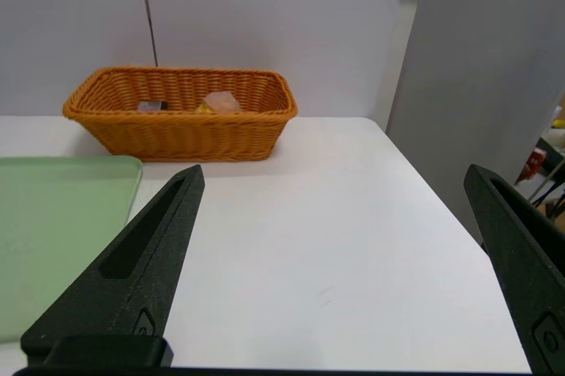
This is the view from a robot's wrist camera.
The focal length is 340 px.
> Need the basket's length. Use centimeters. Digits only.
26.8
